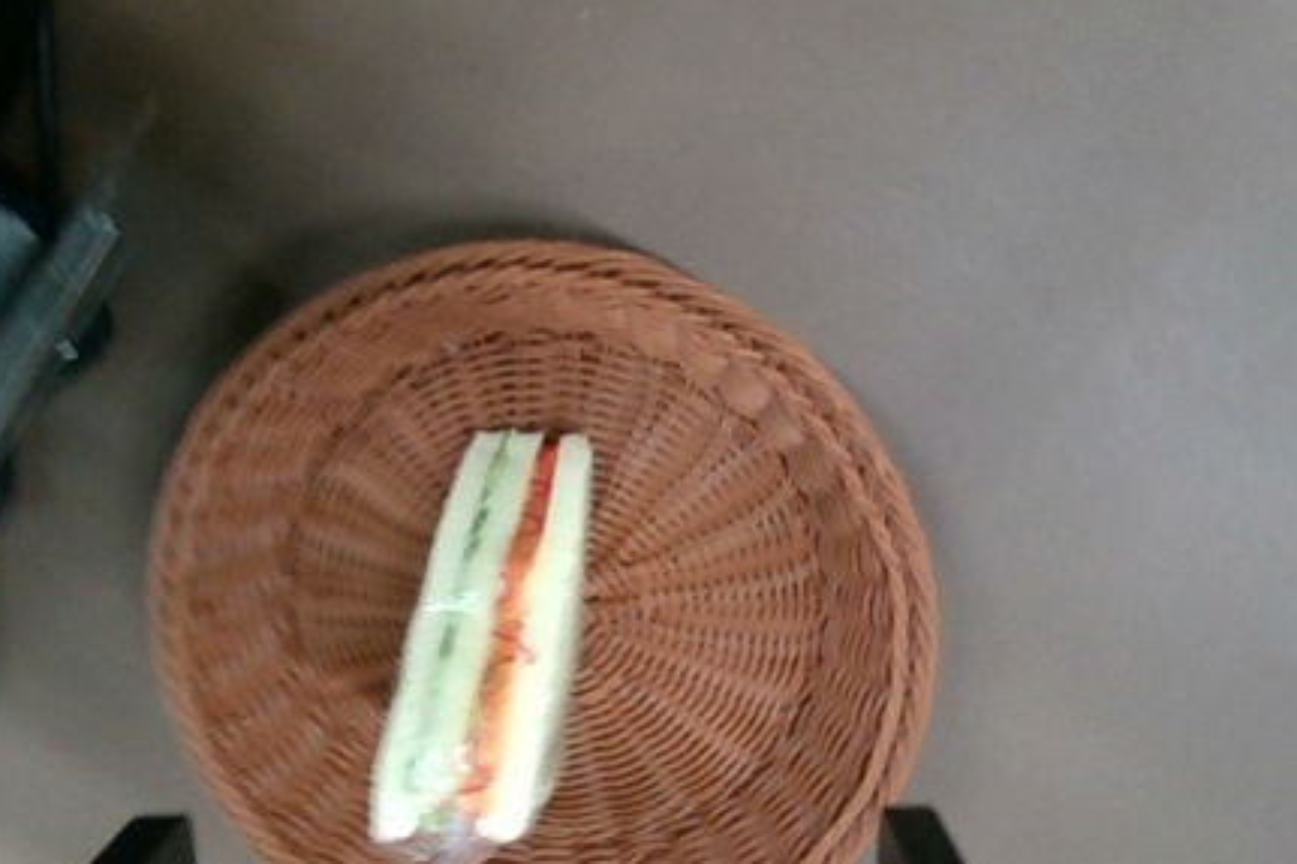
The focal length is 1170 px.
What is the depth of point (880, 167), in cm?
43.4
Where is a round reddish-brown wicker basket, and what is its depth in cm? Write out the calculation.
Location: (756, 660)
Edges: (151, 612), (934, 612)
Size in the image = 934 - 151 = 783 px
Physical size ≈ 28.9 cm
Depth = focal length * physical size / size in the image = 1170 * 28.9 / 783 = 43.2 cm
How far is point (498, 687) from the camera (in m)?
0.386
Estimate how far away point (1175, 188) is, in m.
0.428
